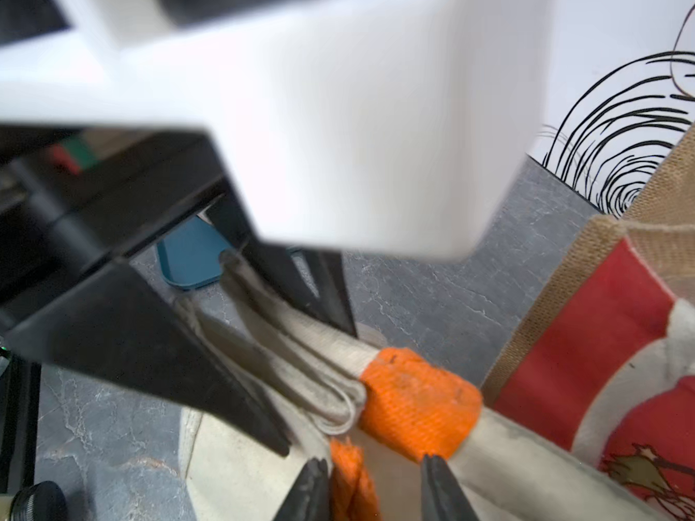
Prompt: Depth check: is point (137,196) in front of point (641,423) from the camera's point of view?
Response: Yes.

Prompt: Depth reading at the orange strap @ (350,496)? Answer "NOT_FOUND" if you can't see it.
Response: Seen from the camera, the orange strap @ (350,496) lies at a depth of 0.086 m.

